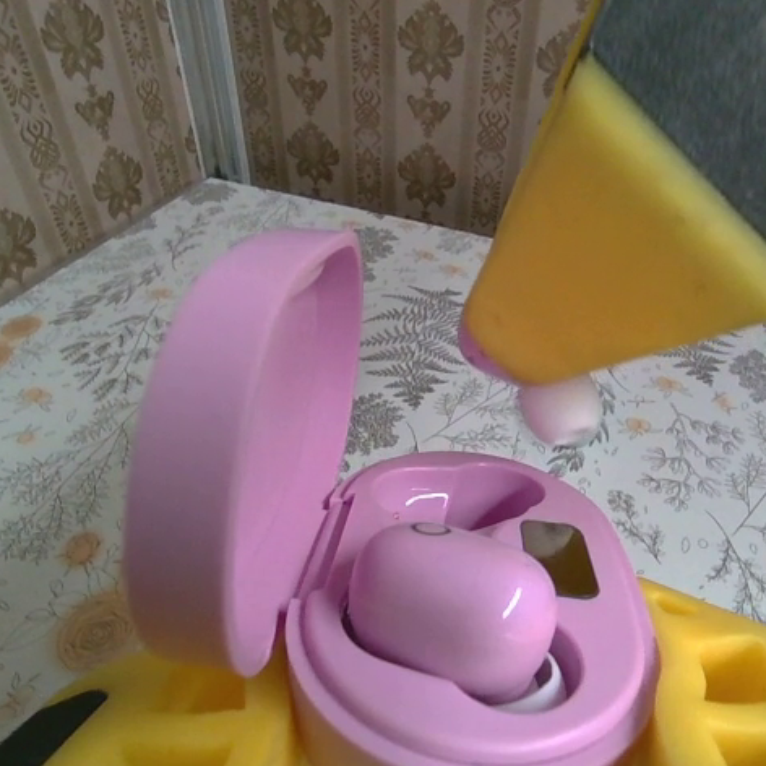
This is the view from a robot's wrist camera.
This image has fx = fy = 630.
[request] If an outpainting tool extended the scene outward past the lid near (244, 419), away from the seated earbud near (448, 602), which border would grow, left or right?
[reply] Left
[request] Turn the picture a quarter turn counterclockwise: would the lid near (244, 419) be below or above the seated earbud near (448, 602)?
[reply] Below
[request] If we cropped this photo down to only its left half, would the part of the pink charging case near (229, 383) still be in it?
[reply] Yes
